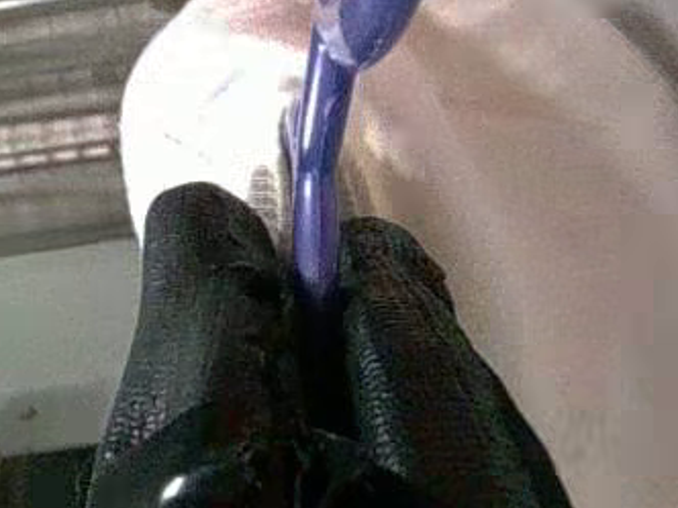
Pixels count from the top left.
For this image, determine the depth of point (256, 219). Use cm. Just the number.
8.7
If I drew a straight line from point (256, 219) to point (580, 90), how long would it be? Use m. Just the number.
0.105
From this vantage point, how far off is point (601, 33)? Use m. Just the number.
0.174
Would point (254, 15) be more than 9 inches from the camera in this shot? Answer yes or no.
no
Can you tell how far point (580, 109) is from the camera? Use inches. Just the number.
6.6
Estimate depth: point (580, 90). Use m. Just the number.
0.170
